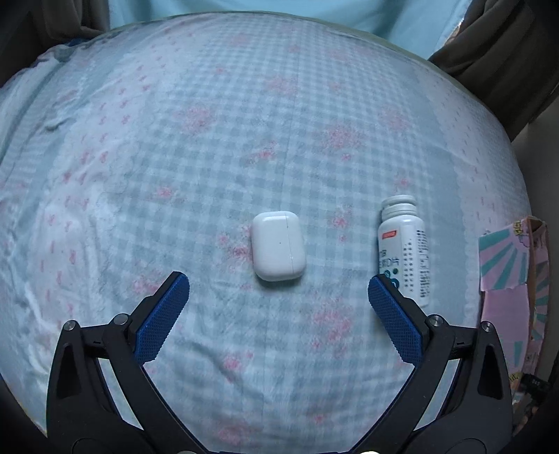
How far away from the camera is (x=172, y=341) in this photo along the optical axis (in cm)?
15.0

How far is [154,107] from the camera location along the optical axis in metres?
0.222

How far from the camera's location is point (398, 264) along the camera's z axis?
0.539 feet

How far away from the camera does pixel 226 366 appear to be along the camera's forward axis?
0.148 metres

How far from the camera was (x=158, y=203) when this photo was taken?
0.188m

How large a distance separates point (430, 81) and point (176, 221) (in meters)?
0.567

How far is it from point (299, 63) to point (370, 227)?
269mm

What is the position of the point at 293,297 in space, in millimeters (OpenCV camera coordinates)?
(12, 72, 178)

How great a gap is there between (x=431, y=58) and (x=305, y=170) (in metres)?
0.716

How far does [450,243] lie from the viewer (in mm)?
215

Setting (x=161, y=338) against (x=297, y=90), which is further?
(x=297, y=90)

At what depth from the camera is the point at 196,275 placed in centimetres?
17.4

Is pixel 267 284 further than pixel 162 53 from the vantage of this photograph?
No

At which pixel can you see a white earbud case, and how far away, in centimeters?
[277, 246], 17.4 centimeters

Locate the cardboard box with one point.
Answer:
(516,272)

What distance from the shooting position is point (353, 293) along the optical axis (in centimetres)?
18.6

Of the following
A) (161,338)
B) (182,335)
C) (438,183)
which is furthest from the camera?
(438,183)

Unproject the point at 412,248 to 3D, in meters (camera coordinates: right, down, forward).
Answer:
(0.117, 0.030, 0.162)

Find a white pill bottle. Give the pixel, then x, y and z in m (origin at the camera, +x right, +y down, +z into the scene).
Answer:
(404, 247), at (0.109, 0.029, 0.165)

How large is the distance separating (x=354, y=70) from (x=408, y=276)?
32.8cm
